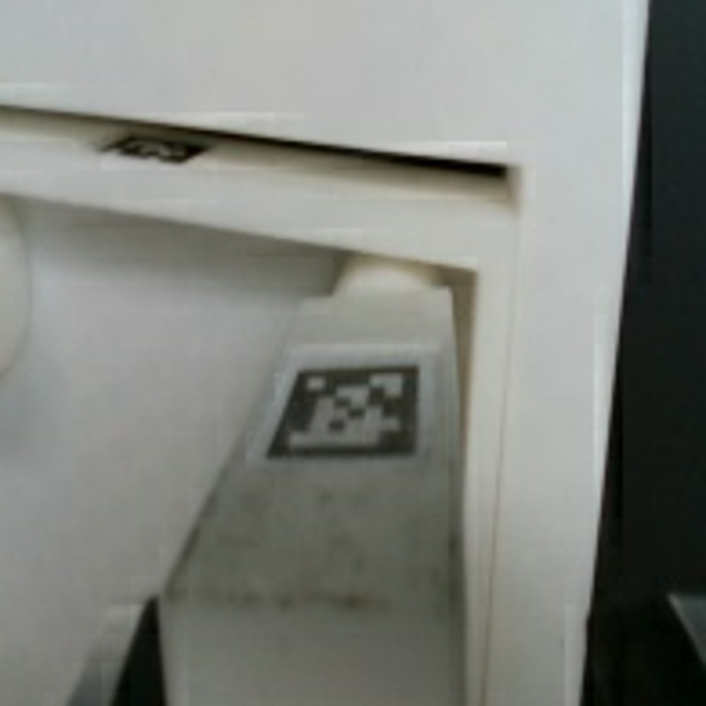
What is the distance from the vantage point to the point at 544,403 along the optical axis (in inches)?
4.49

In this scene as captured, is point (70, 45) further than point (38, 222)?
No

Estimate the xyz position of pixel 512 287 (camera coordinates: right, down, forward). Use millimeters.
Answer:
(31, -7, 111)

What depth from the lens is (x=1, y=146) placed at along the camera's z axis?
4.93 inches

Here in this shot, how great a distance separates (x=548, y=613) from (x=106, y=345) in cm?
11.8

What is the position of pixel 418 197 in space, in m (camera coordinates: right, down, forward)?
(0.013, -0.017, 0.112)

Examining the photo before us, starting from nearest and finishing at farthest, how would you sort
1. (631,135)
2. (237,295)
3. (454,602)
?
(454,602) → (631,135) → (237,295)

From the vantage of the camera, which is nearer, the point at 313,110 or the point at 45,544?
the point at 313,110

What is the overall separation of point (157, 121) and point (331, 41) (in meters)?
0.038

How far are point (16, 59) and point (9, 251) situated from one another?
0.040 metres

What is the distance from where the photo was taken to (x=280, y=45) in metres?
0.111

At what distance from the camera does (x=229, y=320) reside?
0.150m

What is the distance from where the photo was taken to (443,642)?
0.060m

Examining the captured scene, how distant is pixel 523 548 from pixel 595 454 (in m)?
0.018

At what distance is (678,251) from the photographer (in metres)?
0.132

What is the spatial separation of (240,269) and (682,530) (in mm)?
118

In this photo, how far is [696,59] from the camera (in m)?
0.125

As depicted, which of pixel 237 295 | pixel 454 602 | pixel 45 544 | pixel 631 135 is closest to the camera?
pixel 454 602

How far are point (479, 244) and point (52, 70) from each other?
9.0 cm

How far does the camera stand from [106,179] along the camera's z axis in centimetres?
12.1

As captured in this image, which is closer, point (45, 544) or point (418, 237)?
point (418, 237)

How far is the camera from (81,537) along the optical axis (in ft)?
0.554

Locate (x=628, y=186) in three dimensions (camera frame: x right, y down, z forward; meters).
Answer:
(0.051, -0.017, 0.105)
